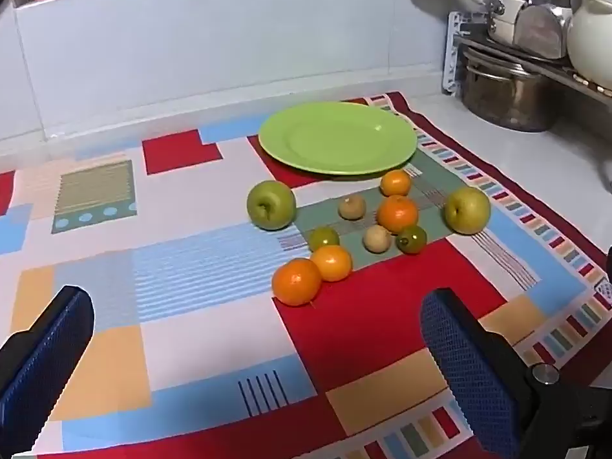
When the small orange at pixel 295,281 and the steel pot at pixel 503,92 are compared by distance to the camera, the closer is the small orange.
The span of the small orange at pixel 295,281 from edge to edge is 4.0 centimetres.
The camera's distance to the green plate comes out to 55.7 centimetres.
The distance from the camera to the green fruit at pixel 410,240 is 34.5 centimetres.
